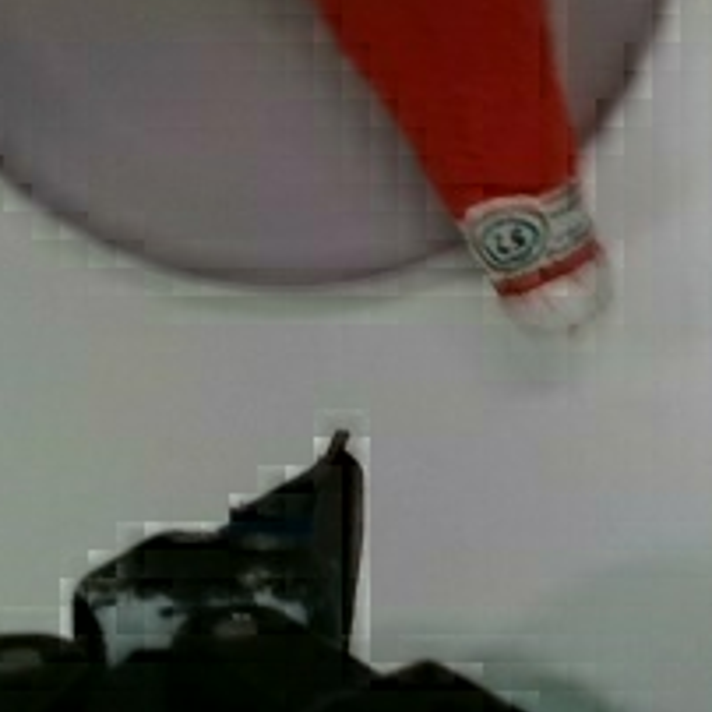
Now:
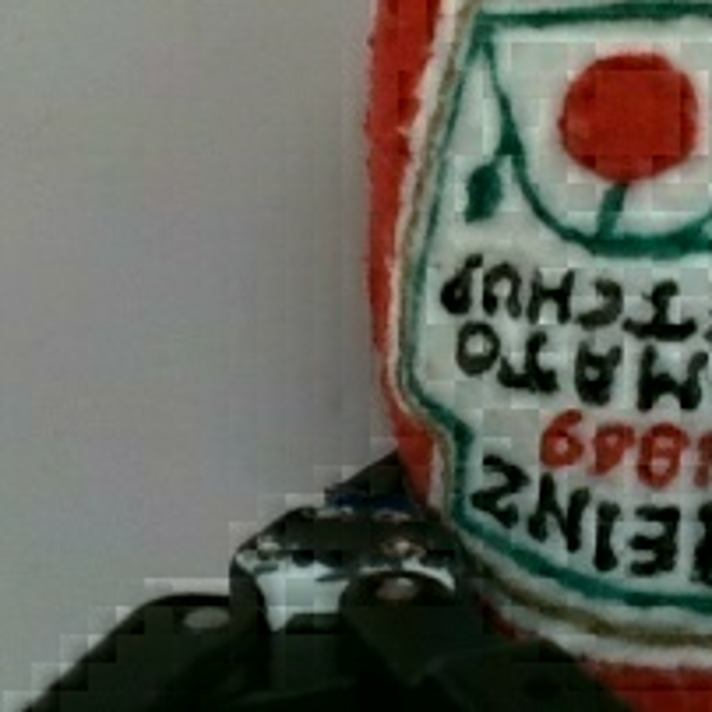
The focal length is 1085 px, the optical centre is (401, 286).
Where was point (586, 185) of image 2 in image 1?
out of view
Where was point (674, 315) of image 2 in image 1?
out of view
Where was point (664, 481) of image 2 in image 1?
out of view
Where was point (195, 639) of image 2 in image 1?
on the gripper
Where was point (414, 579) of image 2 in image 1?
on the gripper
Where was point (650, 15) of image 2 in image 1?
out of view
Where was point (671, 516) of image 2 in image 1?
out of view
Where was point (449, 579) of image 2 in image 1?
on the gripper
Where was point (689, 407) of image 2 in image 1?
out of view
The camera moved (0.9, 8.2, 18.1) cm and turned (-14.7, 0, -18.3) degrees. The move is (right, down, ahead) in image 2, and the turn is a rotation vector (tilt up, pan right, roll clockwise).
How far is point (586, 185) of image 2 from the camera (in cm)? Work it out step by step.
Same point in image 1: out of view, so can't triangulate
Depth by eye ≈ 11.6 cm
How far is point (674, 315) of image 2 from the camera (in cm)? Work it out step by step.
Same point in image 1: out of view, so can't triangulate
Depth by eye ≈ 11.7 cm
